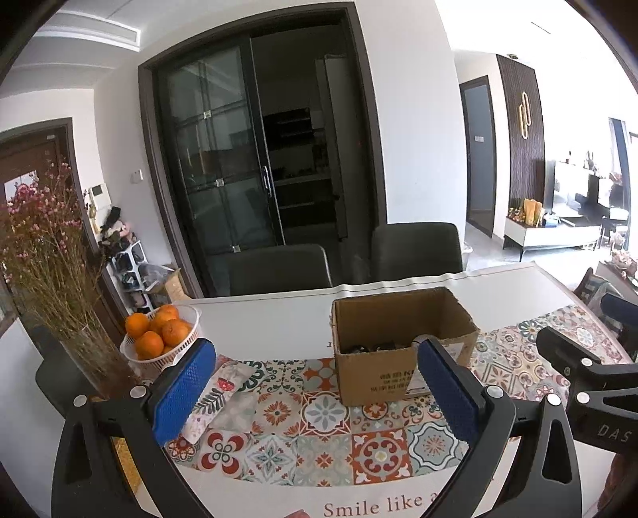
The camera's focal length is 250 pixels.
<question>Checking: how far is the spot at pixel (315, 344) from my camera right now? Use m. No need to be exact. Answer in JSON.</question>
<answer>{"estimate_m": 0.57}</answer>
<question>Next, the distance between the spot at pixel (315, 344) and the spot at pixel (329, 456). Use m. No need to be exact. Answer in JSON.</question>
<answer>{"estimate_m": 0.29}</answer>
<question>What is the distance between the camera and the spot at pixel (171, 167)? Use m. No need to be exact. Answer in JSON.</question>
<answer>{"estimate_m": 1.45}</answer>
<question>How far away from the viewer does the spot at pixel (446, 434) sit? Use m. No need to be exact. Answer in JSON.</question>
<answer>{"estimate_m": 0.31}</answer>
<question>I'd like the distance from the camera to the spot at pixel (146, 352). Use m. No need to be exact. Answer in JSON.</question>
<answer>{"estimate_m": 0.46}</answer>
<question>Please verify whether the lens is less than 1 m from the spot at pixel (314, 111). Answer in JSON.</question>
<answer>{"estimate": false}</answer>
